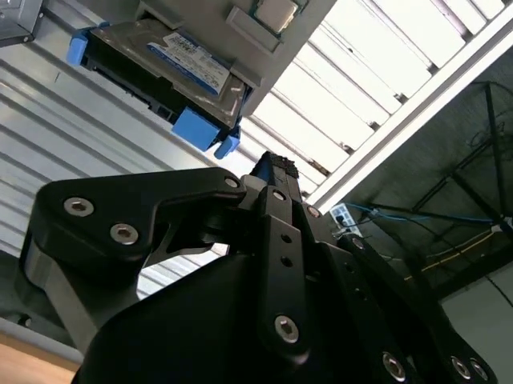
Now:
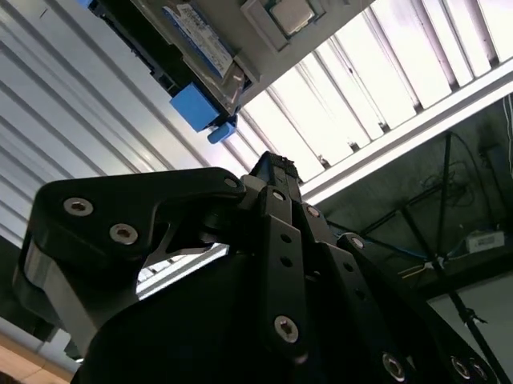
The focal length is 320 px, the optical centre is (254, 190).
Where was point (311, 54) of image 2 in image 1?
[306, 45]
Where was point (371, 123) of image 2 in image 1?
[386, 97]
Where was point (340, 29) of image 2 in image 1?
[328, 12]
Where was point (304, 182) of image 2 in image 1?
[331, 173]
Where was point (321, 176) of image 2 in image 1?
[347, 163]
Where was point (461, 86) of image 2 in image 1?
[474, 34]
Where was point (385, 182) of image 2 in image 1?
[428, 151]
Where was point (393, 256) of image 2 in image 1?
[454, 226]
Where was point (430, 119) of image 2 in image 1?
[449, 77]
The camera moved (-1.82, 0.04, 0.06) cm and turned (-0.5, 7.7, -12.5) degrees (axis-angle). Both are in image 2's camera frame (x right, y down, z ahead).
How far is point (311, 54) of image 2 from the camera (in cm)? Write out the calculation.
Match in image 1: (306, 45)
Lens distortion: small
Without the rotation = (306, 45) rotated by (0.5, -7.7, 12.5) degrees = (293, 54)
Shift in x = 293 - 311 = -18 px
Pixels from centre = 293 - 254 = 39 px
Depth = (focal length * move right - pixels from centre * move ahead) / shift = (320 * (-1.82) - 39 * 0.06) / (-18) = (-582.4 - 2.34) / (-18) = -584.74 / (-18) = 32.5 cm
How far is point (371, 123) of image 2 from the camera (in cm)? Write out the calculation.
Match in image 1: (386, 97)
Lens distortion: small
Without the rotation = (386, 97) rotated by (0.5, -7.7, 12.5) degrees = (355, 123)
Shift in x = 355 - 371 = -16 px
Pixels from centre = 355 - 254 = 101 px
Depth = (focal length * move right - pixels from centre * move ahead) / shift = (320 * (-1.82) - 101 * 0.06) / (-16) = (-582.4 - 6.06) / (-16) = -588.46 / (-16) = 36.8 cm
